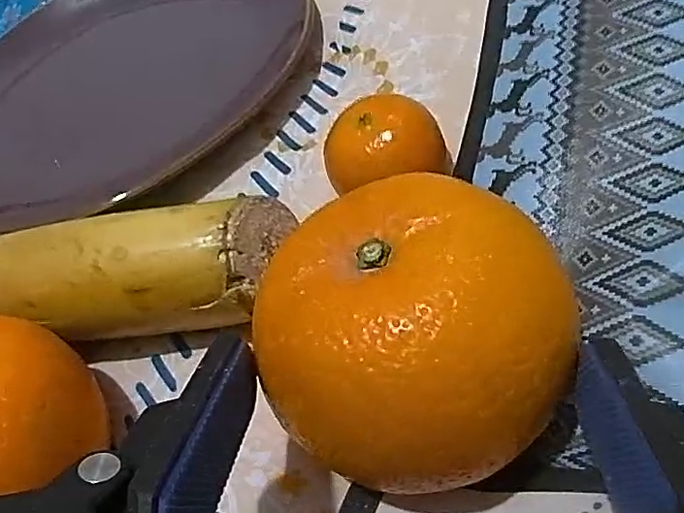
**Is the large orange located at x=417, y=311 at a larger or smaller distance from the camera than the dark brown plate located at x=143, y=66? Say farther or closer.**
closer

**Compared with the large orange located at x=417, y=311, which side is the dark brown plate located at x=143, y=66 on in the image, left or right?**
left

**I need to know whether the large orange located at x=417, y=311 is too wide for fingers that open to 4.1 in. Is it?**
No.

